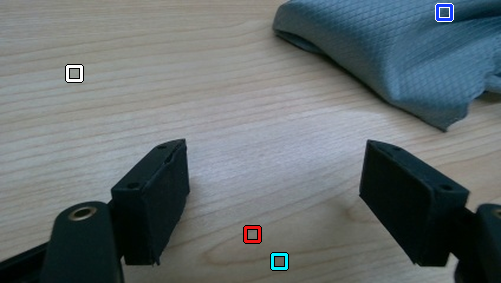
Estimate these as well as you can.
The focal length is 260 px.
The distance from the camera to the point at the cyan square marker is 3.7 inches.
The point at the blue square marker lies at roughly 4.9 inches from the camera.
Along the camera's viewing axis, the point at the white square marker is 5.1 inches out.
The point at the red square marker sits 3.9 inches from the camera.
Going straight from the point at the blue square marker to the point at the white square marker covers 7.4 inches.
